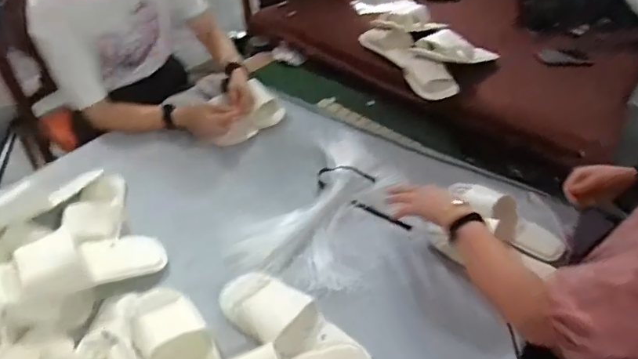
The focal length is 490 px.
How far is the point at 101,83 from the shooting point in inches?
44.50

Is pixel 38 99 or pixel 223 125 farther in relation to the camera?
pixel 38 99

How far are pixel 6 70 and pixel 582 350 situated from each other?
150.7 cm

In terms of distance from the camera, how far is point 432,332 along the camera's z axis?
2.676ft

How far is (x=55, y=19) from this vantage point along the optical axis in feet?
3.361

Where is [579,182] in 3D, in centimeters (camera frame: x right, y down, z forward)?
(49.4, 0.5, 92.6)

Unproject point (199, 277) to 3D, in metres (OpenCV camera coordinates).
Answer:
(-0.265, 0.217, 1.085)

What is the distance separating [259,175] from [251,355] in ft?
1.541

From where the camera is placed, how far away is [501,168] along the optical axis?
3.572 feet

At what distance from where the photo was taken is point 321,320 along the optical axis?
804 mm

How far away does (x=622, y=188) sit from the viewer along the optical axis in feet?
2.803

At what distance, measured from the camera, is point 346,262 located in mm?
862

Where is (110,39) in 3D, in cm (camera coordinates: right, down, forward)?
(-47.0, -31.6, 110.4)

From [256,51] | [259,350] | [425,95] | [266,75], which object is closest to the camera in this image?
[259,350]

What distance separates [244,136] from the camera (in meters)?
1.102

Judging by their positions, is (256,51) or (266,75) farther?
(266,75)

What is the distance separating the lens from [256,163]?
1.086 meters

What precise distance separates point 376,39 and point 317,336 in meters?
0.714

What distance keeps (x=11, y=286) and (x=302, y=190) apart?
55.9 cm

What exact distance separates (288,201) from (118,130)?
39.6cm

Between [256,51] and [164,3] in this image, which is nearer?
[164,3]

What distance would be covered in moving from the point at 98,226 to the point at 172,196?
207mm

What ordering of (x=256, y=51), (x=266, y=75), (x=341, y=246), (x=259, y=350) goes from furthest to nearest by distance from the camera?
1. (x=266, y=75)
2. (x=256, y=51)
3. (x=341, y=246)
4. (x=259, y=350)
